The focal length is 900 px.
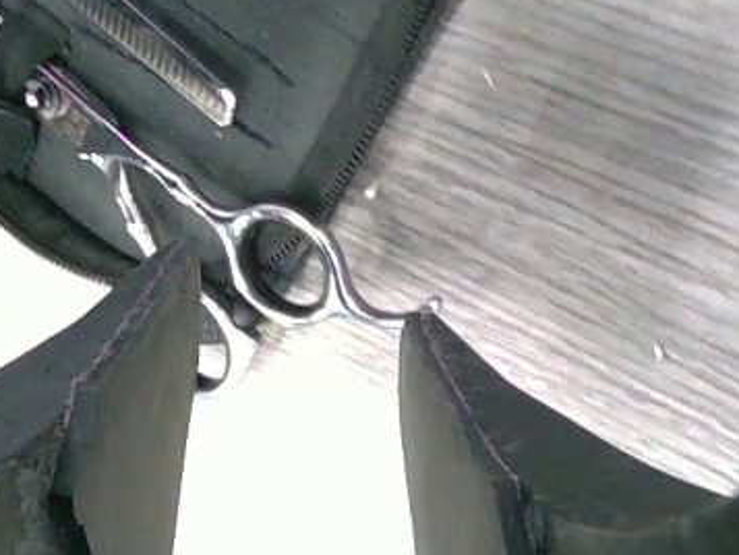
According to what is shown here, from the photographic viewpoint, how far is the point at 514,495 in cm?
7.4

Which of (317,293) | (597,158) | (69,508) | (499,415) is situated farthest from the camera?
(317,293)

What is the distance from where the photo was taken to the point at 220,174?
0.612 ft

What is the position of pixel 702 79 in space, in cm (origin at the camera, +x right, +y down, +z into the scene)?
(5.3, -3.2, 14.6)

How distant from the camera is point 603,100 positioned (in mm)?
153

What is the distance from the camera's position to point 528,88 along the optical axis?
0.518ft

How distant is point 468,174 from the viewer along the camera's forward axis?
168 mm

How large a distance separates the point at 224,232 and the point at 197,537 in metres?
0.089

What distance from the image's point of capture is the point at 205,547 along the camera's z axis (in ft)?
0.762

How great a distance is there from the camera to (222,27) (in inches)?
6.91

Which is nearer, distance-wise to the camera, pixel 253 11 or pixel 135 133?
pixel 253 11

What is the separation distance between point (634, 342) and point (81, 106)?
0.410ft

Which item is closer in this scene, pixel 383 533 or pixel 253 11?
pixel 253 11

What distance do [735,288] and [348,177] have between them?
0.072 metres

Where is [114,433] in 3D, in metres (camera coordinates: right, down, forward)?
(-0.027, 0.016, 0.094)

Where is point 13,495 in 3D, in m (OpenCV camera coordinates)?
(-0.028, 0.017, 0.070)

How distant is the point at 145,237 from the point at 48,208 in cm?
3.2

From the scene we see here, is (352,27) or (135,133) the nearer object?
(352,27)

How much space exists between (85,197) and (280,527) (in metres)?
0.092

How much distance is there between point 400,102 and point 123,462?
97 mm

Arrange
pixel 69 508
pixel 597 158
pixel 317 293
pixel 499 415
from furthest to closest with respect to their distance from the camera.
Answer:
pixel 317 293 → pixel 597 158 → pixel 499 415 → pixel 69 508

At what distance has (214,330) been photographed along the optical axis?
0.668ft

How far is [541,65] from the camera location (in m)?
0.156
